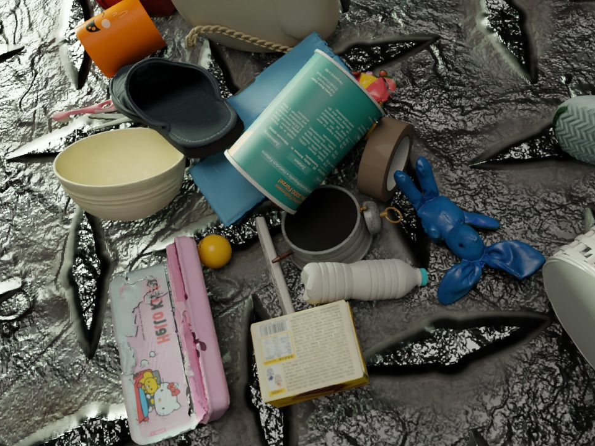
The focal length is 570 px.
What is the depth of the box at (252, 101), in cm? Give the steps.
Edges: (320, 36), (209, 205)
True span ≈ 24.7 cm
Span in pixels = √((320 - 209)² + (205 - 36)²) = 202 px
Distance = focal length · true span / span in pixels = 570 · 24.7 / 202 = 69.7 cm
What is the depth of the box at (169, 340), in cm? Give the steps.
Edges: (168, 244), (204, 424)
True span ≈ 20.1 cm
Span in pixels = √((204 - 168)² + (424 - 244)²) = 184 px
Distance = focal length · true span / span in pixels = 570 · 20.1 / 184 = 62.3 cm
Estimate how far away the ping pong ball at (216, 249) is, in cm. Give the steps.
Edges: (214, 234), (214, 269)
True span ≈ 4.1 cm
Span in pixels = 269 - 234 = 35 px
Distance = focal length · true span / span in pixels = 570 · 4.1 / 35 = 66.8 cm
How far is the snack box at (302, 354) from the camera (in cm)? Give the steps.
Edges: (256, 369), (358, 342)
True span ≈ 11.0 cm
Span in pixels = √((358 - 256)² + (369 - 342)²) = 106 px
Distance = focal length · true span / span in pixels = 570 · 11.0 / 106 = 59.2 cm
